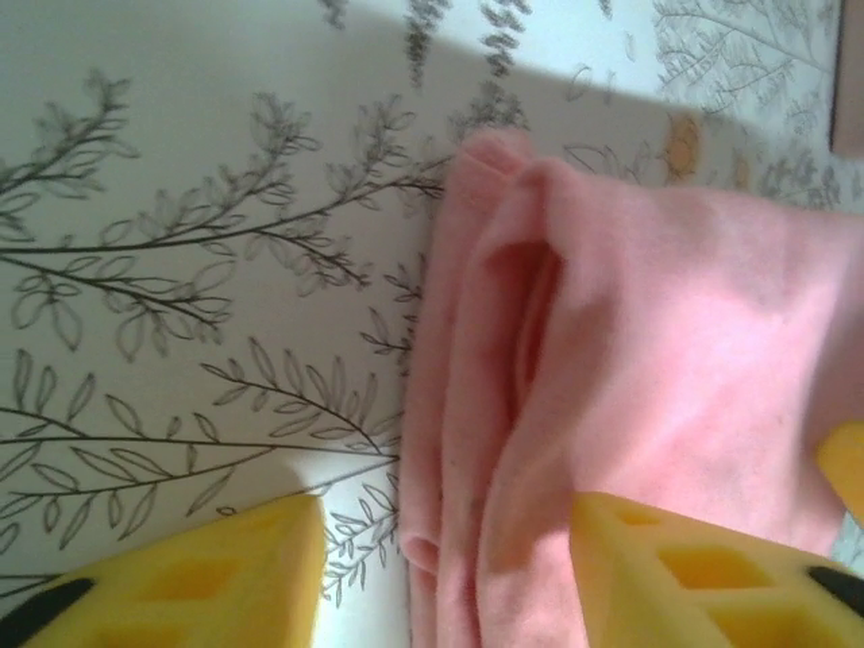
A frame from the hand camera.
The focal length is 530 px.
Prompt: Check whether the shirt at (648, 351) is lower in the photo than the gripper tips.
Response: No.

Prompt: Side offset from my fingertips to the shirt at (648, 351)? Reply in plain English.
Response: The lateral move that lines the hand up with the shirt at (648, 351) is 3.4 cm right.

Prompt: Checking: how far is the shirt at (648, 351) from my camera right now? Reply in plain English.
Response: Measured from the camera, the shirt at (648, 351) is 9.0 cm away.

